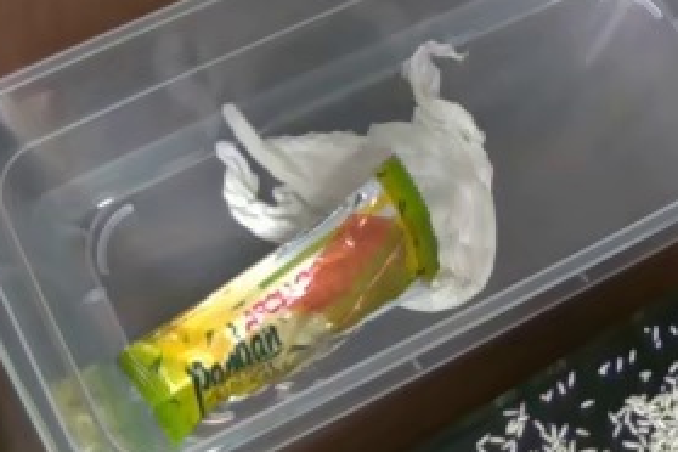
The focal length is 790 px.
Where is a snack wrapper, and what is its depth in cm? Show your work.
Position in the image: (266, 326)
Opposite edges: (152, 405), (424, 209)
Size in pixels = √((424 − 152)² + (405 − 209)²) = 335 px
Real size ≈ 13.0 cm
Depth = focal length × real size ÷ size in pixels = 790 × 13.0 ÷ 335 = 30.7 cm
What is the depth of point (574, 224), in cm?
35.8
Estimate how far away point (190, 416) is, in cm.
31.0
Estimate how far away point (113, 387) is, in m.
0.281
